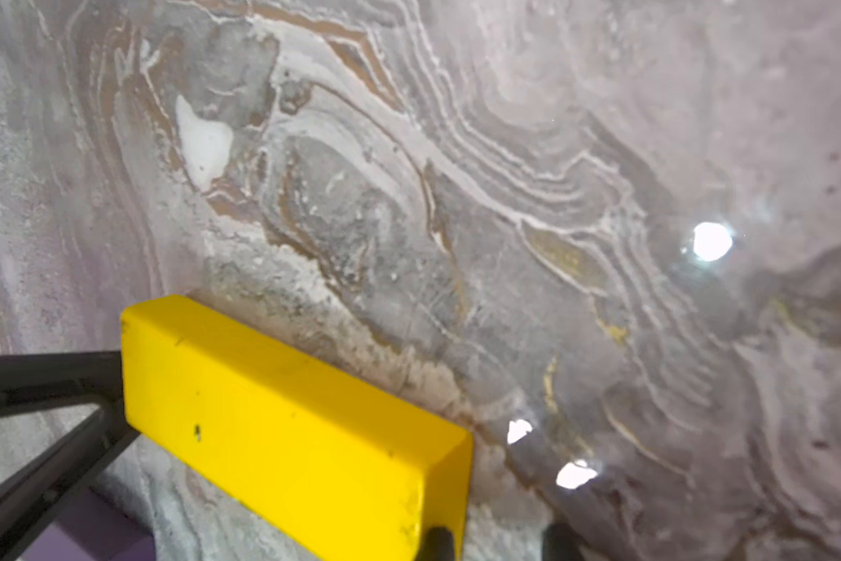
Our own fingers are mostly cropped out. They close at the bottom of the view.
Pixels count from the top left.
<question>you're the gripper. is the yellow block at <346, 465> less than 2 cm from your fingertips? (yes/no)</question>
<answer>no</answer>
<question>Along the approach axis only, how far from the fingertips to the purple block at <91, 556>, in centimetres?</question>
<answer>4.4 cm</answer>
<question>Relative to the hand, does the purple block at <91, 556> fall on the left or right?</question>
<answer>left</answer>
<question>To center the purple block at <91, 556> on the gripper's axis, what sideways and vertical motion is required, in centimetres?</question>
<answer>12.0 cm left, then 6.2 cm down</answer>
